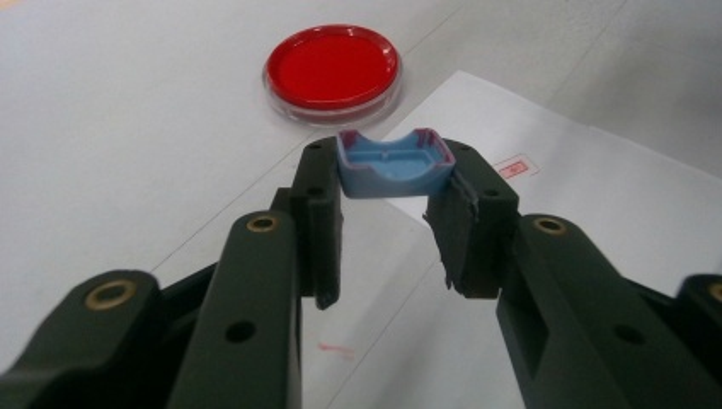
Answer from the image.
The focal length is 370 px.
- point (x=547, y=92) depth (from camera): 211 mm
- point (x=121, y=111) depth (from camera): 216 mm
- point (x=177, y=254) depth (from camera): 160 mm
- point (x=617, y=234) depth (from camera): 158 mm
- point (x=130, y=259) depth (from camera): 160 mm
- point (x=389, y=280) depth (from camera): 150 mm
